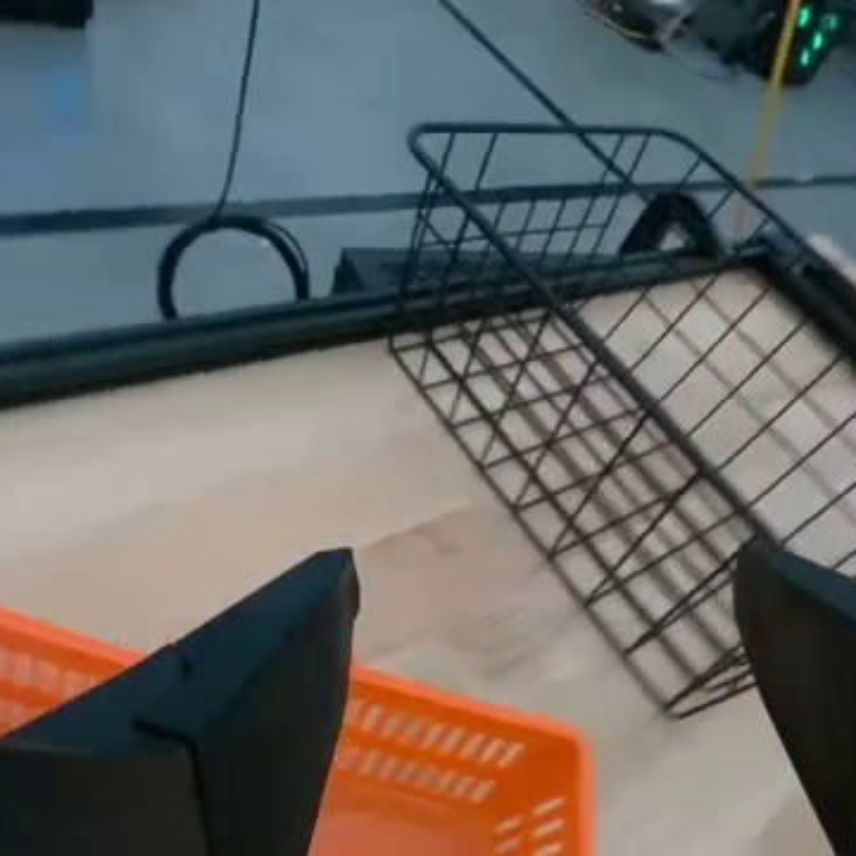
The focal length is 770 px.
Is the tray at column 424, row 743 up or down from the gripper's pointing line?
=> down
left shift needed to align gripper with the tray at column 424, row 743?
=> yes
